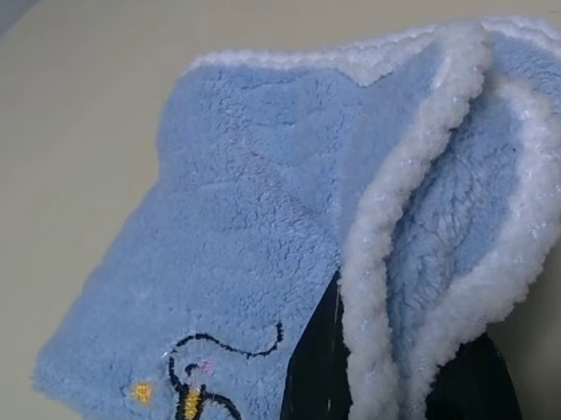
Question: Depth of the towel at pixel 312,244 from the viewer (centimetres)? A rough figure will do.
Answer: I'd say 14 cm.

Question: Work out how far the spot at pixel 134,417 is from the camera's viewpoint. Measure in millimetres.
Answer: Estimated at 136 mm.

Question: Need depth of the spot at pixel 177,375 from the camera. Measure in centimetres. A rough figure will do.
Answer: Looks like 13 cm.

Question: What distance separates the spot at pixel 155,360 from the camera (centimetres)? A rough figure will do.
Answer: 14 cm.

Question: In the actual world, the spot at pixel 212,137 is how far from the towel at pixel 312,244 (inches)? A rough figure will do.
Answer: The distance is about 2 in.

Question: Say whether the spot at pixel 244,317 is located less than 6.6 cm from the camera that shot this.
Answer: No

